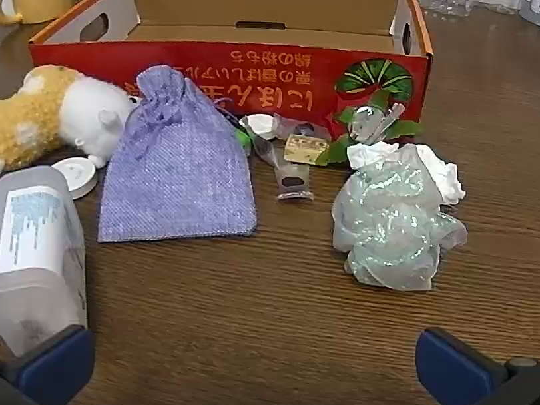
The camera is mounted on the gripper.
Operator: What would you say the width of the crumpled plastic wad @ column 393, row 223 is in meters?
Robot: Around 0.059 m across.
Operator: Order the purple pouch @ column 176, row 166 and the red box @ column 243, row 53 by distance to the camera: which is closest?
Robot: I'd say the purple pouch.
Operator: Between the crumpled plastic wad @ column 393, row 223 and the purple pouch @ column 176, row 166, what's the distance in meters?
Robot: It's about 0.138 m.
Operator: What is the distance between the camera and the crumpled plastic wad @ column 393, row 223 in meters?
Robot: About 0.240 m from the camera.
